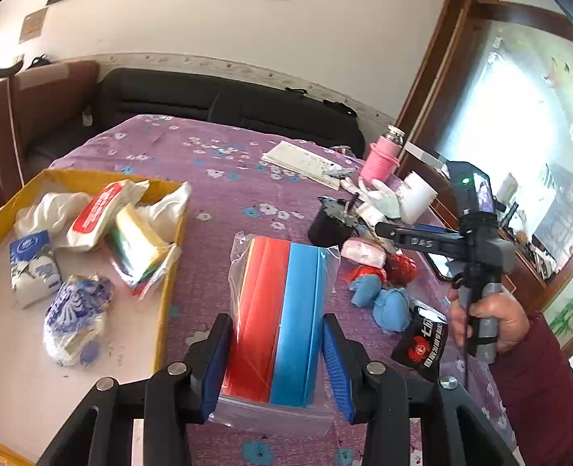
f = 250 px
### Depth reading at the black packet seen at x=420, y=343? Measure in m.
0.213 metres

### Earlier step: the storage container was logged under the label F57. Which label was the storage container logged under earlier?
Label F57

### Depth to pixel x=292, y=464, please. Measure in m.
0.121 metres

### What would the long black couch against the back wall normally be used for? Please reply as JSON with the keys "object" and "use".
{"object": "black couch", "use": "sitting on"}

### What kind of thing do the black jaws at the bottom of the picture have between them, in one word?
Packet

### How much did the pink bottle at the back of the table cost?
I can't tell the pink bottle's price from a photo.

